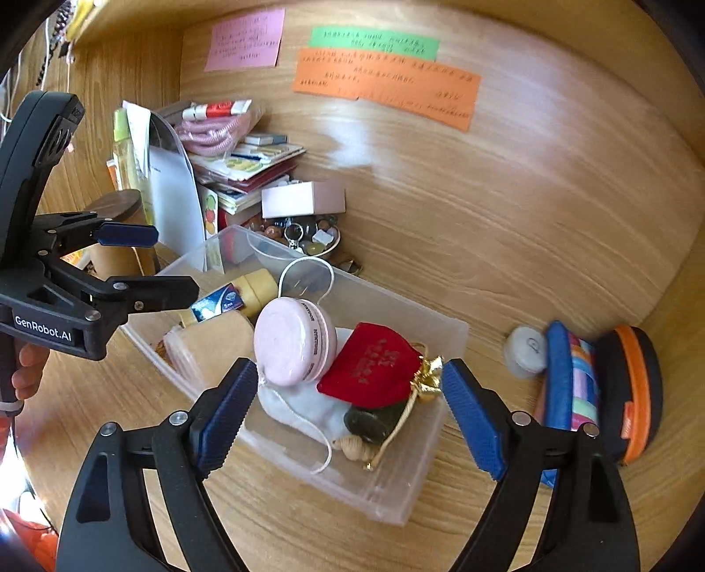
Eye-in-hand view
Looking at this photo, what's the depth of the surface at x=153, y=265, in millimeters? 236 millimeters
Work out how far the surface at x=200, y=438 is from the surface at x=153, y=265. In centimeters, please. 25 centimeters
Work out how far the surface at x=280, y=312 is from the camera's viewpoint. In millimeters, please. 180 millimeters
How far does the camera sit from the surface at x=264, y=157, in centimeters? 26 centimeters
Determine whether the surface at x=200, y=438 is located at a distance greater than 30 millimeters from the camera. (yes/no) yes
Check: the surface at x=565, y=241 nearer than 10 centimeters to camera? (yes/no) no
